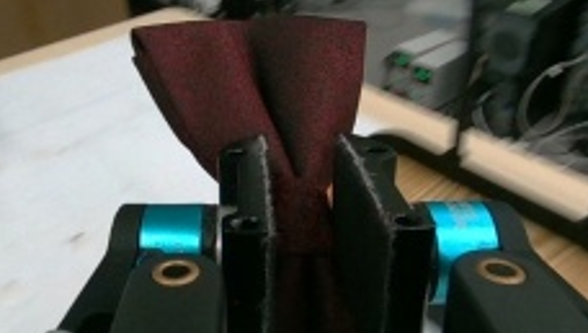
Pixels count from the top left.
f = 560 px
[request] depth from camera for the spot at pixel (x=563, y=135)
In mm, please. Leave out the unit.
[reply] 1686
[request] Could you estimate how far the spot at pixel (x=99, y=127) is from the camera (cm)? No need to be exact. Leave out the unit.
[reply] 48
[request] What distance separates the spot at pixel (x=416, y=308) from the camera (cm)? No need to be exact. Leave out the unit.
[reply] 8
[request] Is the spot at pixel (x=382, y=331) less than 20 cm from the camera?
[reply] Yes.
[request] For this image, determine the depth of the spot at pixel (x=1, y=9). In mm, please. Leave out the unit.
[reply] 1735
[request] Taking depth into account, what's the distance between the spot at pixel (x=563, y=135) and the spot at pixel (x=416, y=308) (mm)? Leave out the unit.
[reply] 1775
